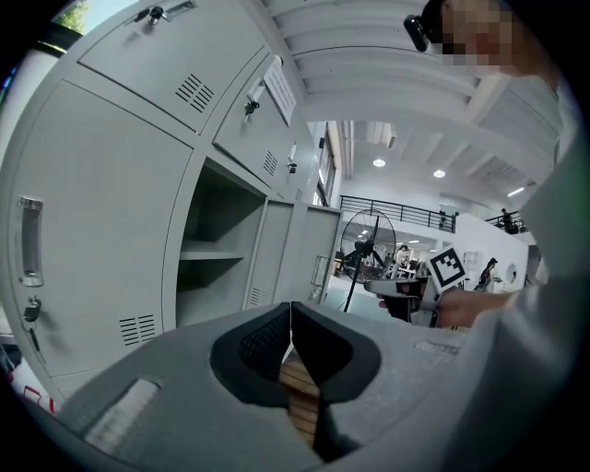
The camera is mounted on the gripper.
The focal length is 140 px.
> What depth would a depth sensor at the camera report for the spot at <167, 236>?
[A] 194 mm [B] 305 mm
A
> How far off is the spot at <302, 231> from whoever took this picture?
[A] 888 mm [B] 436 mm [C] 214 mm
B
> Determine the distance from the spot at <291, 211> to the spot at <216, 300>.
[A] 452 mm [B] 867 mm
A
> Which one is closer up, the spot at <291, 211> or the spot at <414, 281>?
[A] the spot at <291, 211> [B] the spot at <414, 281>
B
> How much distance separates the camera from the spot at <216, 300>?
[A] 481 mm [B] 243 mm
A
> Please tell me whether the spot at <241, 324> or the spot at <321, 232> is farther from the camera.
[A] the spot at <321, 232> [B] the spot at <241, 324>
A
